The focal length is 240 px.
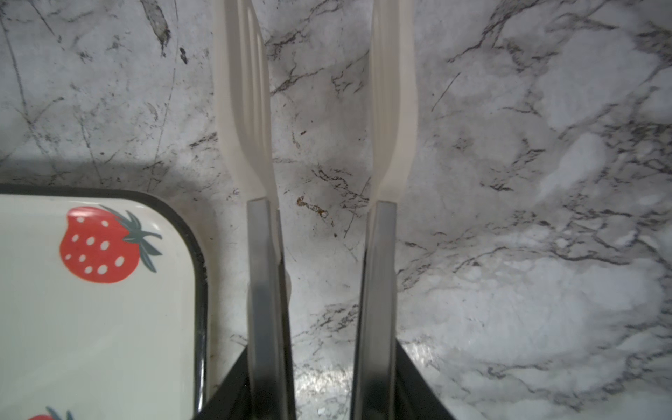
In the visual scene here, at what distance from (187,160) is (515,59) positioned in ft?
0.613

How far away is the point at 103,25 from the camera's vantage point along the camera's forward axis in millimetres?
140

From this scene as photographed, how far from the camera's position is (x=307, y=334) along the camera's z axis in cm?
13.5

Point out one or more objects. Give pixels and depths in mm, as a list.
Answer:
- white strawberry-print tray (54, 327): 143 mm

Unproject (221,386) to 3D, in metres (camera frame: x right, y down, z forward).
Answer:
(-0.027, 0.045, 0.061)

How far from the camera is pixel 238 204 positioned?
0.136 meters

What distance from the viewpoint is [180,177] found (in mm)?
138

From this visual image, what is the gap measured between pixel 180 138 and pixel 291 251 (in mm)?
89

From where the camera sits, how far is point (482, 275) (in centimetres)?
12.7

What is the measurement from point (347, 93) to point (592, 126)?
12.7 centimetres

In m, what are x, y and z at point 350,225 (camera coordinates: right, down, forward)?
(0.014, 0.012, 0.131)

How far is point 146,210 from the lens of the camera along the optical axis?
4.82 inches

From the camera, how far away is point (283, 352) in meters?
0.065

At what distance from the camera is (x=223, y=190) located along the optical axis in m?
0.136

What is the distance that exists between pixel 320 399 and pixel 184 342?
0.278 feet
